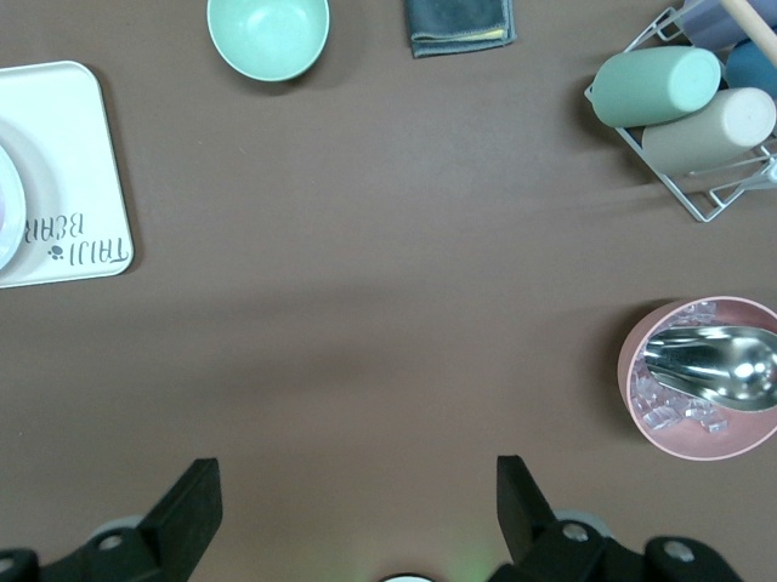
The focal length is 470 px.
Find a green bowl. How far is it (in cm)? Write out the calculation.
Position in the image: (271, 39)
Opposite edges: (213, 40), (325, 40)
Apparent size = 325 − 213 = 112 px
Real size ≈ 12.7 cm
Depth = focal length × real size ÷ apparent size = 470 × 12.7 ÷ 112 = 53.3 cm
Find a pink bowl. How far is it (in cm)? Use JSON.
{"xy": [686, 441], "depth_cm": 57.3}
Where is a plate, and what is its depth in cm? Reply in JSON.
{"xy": [12, 190], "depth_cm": 60.3}
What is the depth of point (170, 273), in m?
0.617
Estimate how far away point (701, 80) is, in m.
0.416
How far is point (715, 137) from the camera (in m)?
0.433
